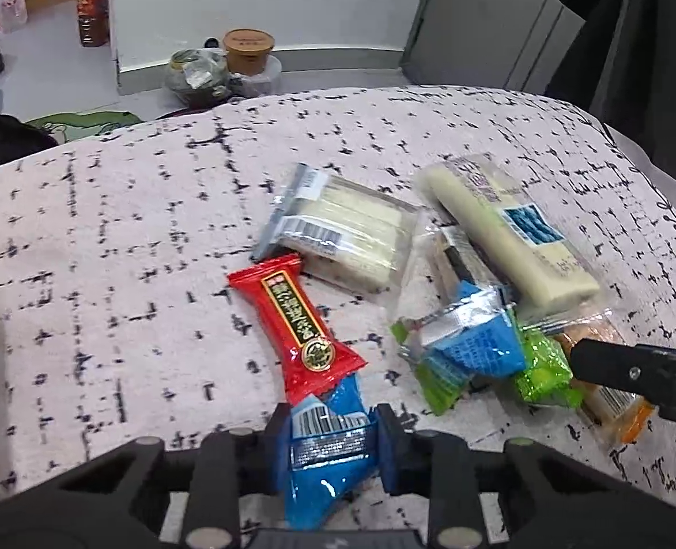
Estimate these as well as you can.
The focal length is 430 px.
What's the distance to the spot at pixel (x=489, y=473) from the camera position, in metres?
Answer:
0.088 metres.
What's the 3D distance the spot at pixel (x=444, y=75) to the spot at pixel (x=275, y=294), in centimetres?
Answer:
125.9 centimetres.
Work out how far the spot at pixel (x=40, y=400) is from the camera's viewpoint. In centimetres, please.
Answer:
15.6 centimetres.
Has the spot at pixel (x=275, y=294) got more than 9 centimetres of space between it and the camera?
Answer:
Yes.
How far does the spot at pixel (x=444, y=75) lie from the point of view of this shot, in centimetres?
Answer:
121.3 centimetres.
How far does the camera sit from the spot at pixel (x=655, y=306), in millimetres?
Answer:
218 millimetres.
